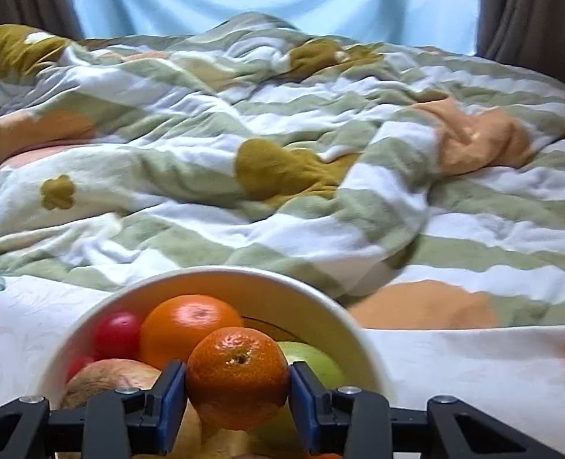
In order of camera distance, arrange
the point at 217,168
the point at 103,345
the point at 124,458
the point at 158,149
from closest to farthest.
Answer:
1. the point at 124,458
2. the point at 103,345
3. the point at 217,168
4. the point at 158,149

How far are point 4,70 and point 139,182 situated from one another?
0.558 m

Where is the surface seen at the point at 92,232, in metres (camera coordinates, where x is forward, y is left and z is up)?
(0.599, 0.275, -0.001)

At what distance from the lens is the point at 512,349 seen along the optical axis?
250mm

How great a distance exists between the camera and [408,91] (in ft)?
2.581

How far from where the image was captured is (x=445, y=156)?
25.33 inches

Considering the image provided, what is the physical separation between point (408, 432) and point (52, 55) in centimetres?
99.1

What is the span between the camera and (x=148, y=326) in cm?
21.6

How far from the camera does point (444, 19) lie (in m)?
1.161

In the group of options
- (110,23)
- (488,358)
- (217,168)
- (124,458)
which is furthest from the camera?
(110,23)

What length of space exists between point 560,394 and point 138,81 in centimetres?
81.1

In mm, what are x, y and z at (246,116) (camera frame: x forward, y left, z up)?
(808, 65, 213)

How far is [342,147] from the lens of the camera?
0.692 metres

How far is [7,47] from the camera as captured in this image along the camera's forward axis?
2.741 feet

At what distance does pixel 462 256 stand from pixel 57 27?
1.346 meters

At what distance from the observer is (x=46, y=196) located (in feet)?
2.046

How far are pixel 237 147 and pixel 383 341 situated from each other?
1.418 feet

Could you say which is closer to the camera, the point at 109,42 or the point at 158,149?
the point at 158,149

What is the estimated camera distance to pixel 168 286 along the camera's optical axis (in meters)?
0.252

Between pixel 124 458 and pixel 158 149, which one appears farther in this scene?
pixel 158 149

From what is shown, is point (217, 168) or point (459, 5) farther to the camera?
point (459, 5)

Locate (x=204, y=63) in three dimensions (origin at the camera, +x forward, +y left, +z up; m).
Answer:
(0.877, 0.158, 0.356)

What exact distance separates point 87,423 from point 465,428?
79 millimetres
